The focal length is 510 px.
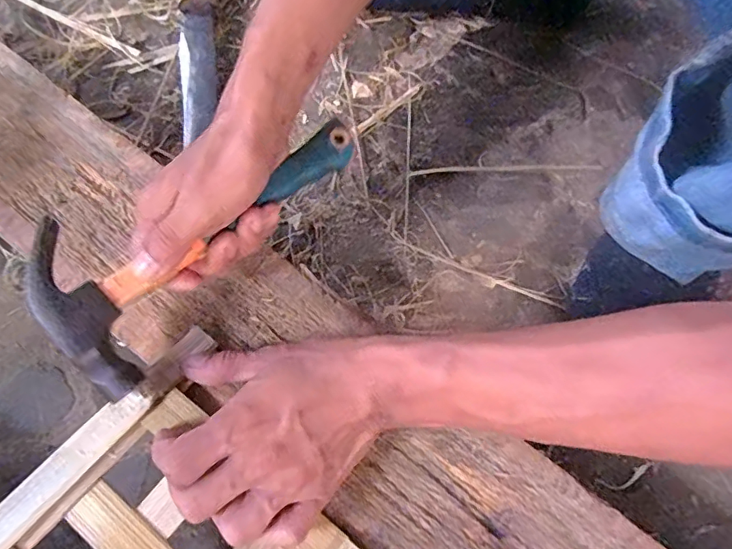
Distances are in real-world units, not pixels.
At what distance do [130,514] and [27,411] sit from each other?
0.132 meters

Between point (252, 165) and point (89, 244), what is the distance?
0.487 feet

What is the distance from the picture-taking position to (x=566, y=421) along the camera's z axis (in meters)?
0.252

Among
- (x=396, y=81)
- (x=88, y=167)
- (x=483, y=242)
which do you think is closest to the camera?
(x=88, y=167)

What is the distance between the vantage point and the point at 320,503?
27.9 centimetres

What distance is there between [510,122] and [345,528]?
356 millimetres

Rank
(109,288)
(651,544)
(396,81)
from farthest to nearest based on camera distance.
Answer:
(396,81) → (651,544) → (109,288)

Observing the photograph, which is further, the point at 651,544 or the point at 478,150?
the point at 478,150

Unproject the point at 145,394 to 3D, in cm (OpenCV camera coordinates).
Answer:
(-13.2, 7.1, 29.4)

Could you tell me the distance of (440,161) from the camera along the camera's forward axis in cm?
44.3

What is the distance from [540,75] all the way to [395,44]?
0.137 metres

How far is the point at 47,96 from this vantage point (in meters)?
0.367

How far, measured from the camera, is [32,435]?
336mm

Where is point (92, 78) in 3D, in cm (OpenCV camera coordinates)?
(-24.5, -17.6, 43.8)

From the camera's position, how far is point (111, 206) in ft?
1.154

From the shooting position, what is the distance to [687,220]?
263 mm

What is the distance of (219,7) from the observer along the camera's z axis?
0.472 m

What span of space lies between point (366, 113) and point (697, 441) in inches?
13.41

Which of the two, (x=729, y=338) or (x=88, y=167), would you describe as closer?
(x=729, y=338)

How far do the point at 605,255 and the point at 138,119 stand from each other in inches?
15.62

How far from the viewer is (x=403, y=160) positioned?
1.454 feet

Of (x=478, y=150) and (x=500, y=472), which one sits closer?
(x=500, y=472)

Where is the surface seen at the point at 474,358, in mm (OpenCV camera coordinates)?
(54, 42, 262)
